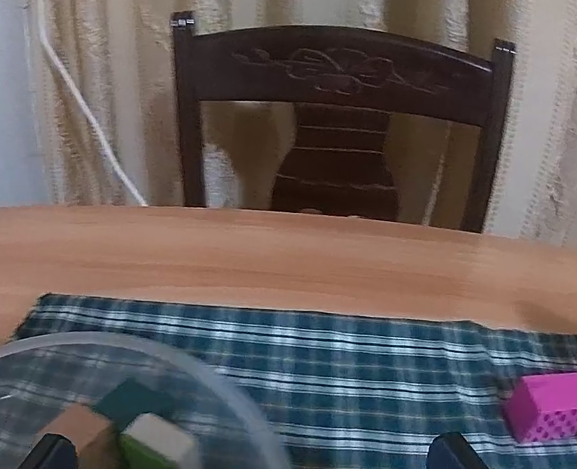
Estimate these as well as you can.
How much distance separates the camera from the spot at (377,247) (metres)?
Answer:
0.393 metres
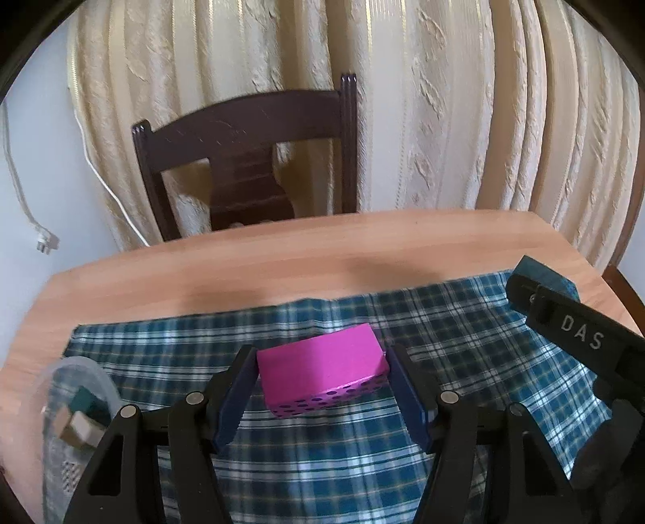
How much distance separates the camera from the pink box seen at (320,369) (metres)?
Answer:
0.108 metres
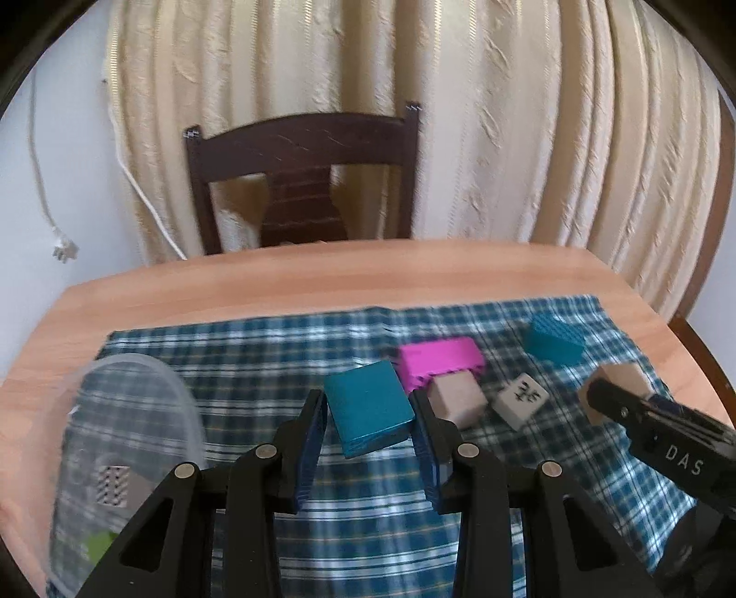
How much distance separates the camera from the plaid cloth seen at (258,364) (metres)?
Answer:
0.225 metres
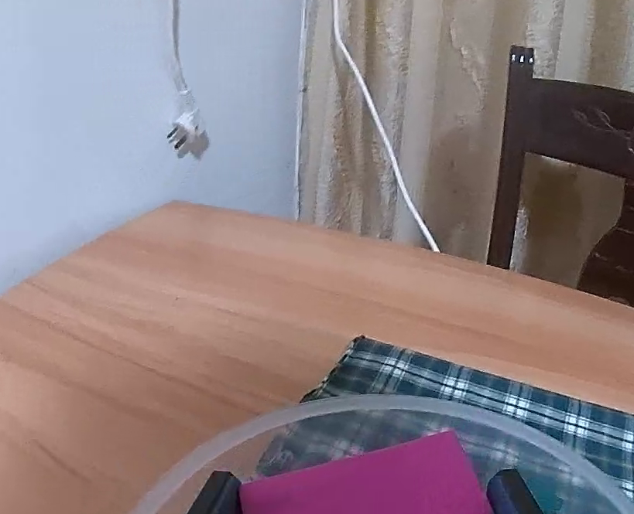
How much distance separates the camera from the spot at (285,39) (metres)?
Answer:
0.722 metres
